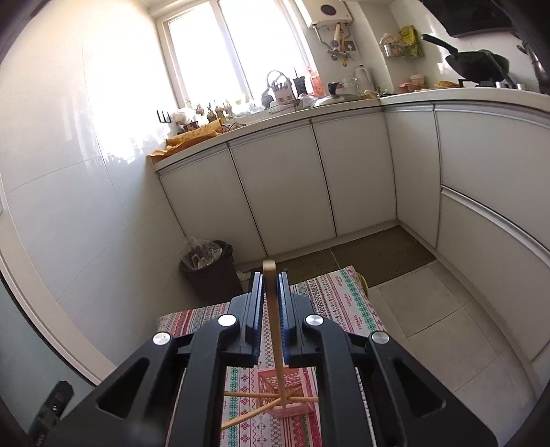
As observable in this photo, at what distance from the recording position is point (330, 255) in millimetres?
1141

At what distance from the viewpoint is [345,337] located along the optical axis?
70 mm

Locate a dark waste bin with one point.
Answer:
(210, 272)

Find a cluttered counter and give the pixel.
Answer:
[275,113]

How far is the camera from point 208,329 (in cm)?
7.4

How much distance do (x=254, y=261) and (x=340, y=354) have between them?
115.9 cm

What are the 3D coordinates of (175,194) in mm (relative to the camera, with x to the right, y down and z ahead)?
(-492, -169, 1007)

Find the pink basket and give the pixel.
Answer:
(287, 392)

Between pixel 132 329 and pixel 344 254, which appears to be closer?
pixel 132 329

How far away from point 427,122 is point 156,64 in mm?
1735

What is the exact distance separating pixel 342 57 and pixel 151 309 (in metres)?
1.896

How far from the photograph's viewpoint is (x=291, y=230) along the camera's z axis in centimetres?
112.1

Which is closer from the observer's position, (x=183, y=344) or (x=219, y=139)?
(x=183, y=344)

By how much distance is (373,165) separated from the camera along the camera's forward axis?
0.973m

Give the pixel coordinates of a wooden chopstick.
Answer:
(275, 330)

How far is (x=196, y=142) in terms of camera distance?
0.900 metres

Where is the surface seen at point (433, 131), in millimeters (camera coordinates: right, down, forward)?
(612, -360, 561)

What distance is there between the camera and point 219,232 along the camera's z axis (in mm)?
1107

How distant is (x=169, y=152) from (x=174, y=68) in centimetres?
102.1

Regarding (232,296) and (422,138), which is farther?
(232,296)

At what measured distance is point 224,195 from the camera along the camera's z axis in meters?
1.021
